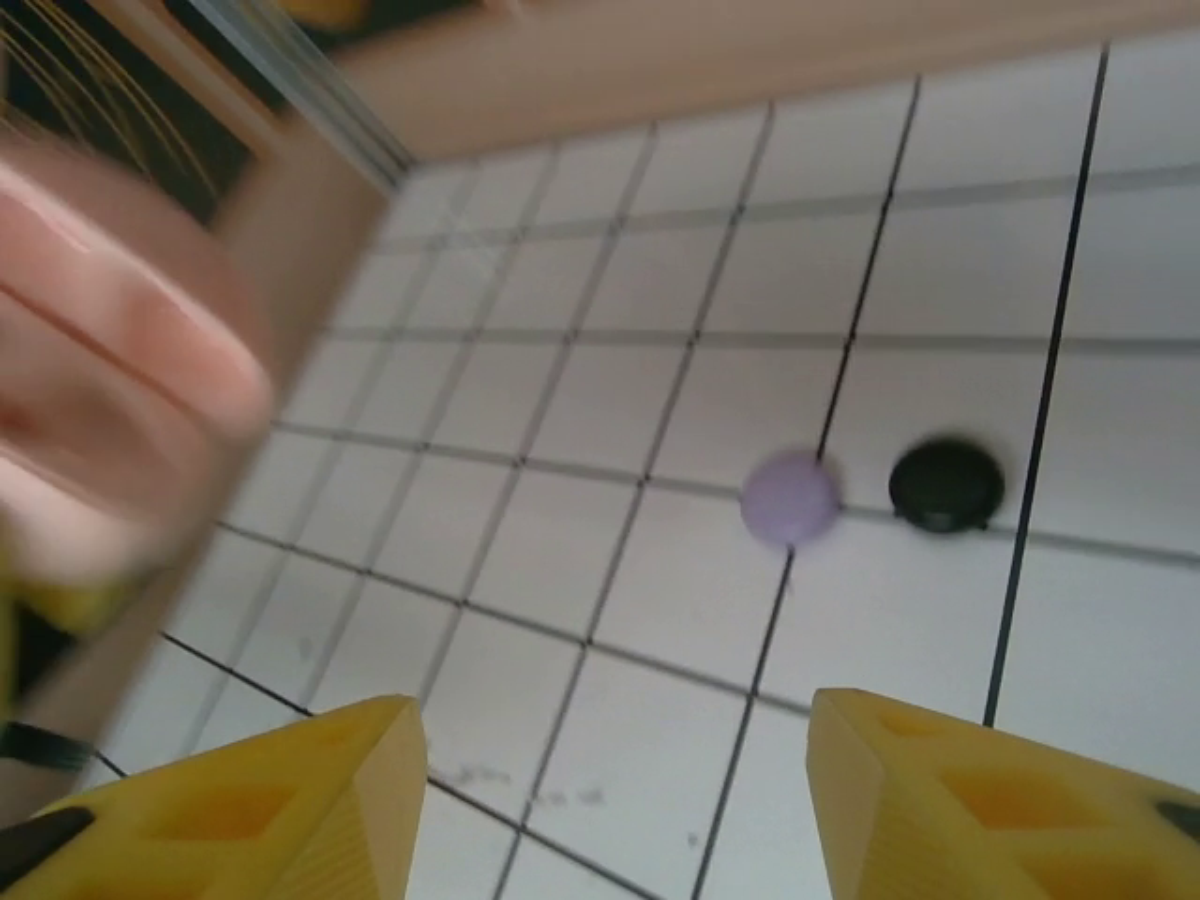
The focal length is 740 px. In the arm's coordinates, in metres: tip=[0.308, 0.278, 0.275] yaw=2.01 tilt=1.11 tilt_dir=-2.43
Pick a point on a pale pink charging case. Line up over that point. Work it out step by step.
Pale pink charging case: at (135, 370)
Going straight down, the gripper lands at: (942, 865)
Error right in the picture: about -0.044 m
Error up in the picture: about 0.042 m
Picture right, in the arm's axes = (cos(yaw), sin(yaw)) = (cos(2.01), sin(2.01)) = (-0.425, 0.905)
Picture up, in the arm's axes = (-sin(yaw), cos(yaw)) = (-0.905, -0.425)
Move = error right * picture right + error up * picture up = -0.044 * (-0.425, 0.905) + 0.042 * (-0.905, -0.425) = (-0.019, -0.058) m
Target = tip + move = (0.308, 0.278) + (-0.019, -0.058) = (0.289, 0.220) m
Distance to move = sqrt((-0.019)^2 + (-0.058)^2) = 0.061 m
Lined up before the move (within 0.02 m)? 0.061 >= 0.02, so no
